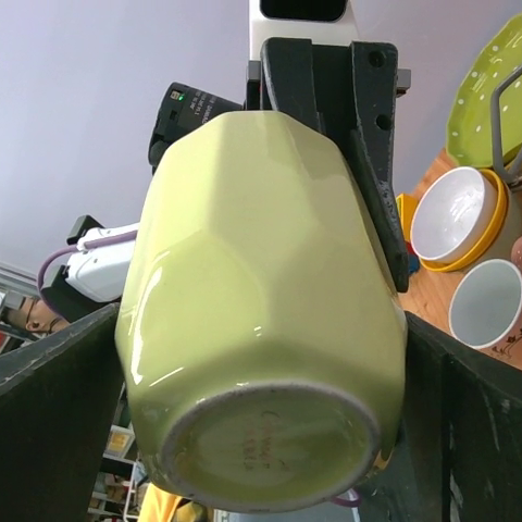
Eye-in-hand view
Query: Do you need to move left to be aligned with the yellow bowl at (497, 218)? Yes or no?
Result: no
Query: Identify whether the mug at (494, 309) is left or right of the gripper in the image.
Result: Right for the mug at (494, 309).
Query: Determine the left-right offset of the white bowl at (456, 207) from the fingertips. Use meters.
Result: Should be 0.200 meters right.
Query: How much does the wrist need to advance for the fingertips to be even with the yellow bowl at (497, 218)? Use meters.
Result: Around 0.245 meters to go.
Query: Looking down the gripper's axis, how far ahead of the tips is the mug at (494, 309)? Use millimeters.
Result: Roughly 145 millimeters.
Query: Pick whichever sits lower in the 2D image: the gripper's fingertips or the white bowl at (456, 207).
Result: In the 2D image, the gripper's fingertips appear lower than the white bowl at (456, 207).
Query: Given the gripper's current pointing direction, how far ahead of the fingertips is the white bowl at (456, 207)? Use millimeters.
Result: 286 millimeters in the pointing direction.
